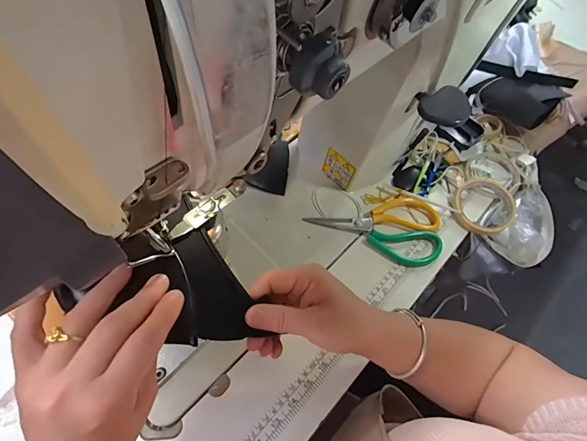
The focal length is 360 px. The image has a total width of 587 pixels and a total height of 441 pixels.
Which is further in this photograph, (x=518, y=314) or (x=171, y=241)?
(x=518, y=314)

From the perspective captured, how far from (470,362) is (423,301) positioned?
31.83 inches

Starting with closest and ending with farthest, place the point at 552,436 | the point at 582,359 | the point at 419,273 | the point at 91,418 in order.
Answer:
the point at 91,418
the point at 552,436
the point at 419,273
the point at 582,359

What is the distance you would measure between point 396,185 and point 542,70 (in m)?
0.334

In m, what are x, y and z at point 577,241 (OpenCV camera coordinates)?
(1.086, 0.081, 1.283)

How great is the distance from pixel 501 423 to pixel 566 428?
0.090m

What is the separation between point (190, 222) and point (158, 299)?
61 mm

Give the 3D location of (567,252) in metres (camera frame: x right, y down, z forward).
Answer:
(1.041, 0.122, 1.276)

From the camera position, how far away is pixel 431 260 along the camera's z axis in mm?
484

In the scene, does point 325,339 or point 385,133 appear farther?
point 385,133

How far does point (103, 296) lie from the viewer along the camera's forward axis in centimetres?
24.8

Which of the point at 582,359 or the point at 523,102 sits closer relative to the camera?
the point at 523,102

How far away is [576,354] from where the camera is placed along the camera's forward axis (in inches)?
48.64

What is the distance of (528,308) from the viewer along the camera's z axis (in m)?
1.314

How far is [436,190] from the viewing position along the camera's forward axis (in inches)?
21.74

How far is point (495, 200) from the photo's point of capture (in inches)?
21.18

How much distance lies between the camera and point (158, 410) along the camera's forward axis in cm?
38.8

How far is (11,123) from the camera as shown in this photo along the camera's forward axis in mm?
90

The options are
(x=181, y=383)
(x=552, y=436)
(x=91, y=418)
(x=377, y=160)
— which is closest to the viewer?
(x=91, y=418)

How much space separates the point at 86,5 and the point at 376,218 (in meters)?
0.464

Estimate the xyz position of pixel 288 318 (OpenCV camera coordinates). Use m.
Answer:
(-0.003, 0.076, 0.280)

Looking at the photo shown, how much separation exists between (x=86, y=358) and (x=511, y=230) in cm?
55.8

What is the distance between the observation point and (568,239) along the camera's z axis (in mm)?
1285
